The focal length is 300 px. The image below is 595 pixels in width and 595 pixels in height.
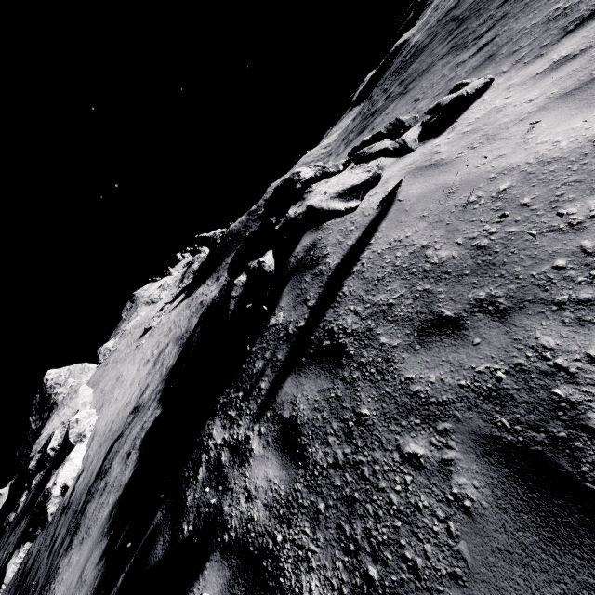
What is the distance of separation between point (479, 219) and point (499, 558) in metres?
2.69

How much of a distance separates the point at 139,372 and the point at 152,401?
16.4m

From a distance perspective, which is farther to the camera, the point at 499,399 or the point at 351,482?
the point at 351,482

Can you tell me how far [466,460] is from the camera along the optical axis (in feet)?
6.59

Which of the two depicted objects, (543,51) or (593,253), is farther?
(543,51)

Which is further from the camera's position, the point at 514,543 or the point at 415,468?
the point at 415,468

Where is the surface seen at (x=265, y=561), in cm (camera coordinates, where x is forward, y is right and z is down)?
(264, -28, 235)

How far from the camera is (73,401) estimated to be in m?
33.2

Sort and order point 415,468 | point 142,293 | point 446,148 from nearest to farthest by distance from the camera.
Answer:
point 415,468 < point 446,148 < point 142,293

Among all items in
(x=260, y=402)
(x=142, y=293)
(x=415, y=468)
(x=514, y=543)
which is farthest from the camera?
(x=142, y=293)

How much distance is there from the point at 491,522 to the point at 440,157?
4.39 m

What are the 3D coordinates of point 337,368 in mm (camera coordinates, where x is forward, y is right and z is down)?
(3379, 449, 808)

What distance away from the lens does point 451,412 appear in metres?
2.24

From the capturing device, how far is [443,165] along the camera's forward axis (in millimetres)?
4090

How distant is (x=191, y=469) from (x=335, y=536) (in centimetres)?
255

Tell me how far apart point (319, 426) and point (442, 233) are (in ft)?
8.08

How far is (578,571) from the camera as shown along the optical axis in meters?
1.44

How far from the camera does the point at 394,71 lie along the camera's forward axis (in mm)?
17406

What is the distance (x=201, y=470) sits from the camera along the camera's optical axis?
13.2ft

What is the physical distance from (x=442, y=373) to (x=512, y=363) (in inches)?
19.5

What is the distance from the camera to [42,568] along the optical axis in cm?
1386

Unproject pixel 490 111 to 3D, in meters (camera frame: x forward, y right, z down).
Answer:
(4.36, 2.83, -2.73)

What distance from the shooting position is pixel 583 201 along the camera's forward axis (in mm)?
2326
